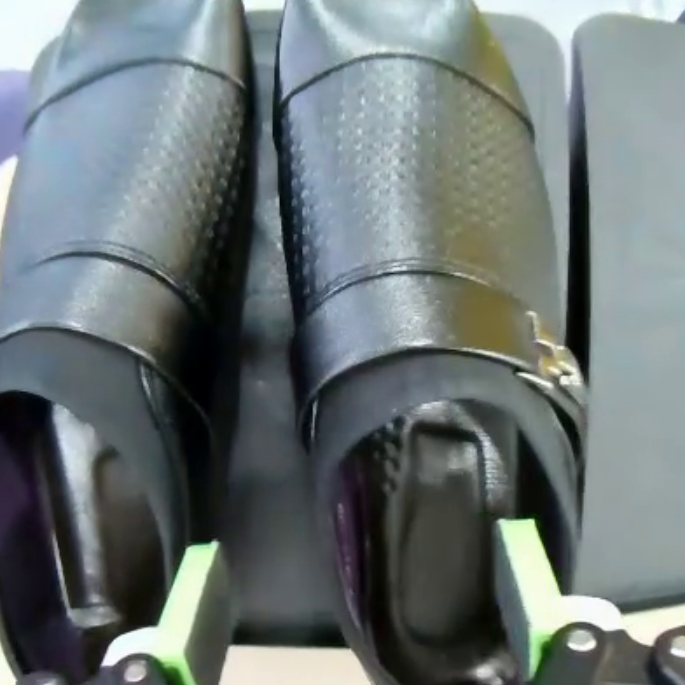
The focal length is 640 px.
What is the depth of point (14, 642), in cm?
16.0
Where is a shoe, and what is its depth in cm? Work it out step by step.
Location: (418, 221)
Endpoints: (295, 360), (554, 334)
Size in pixels = √((554 - 295)² + (360 - 334)²) = 260 px
True size ≈ 6.4 cm
Distance from the camera = focal length · true size / size in pixels = 640 · 6.4 / 260 = 15.8 cm
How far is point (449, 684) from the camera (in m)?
0.165
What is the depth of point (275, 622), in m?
0.246
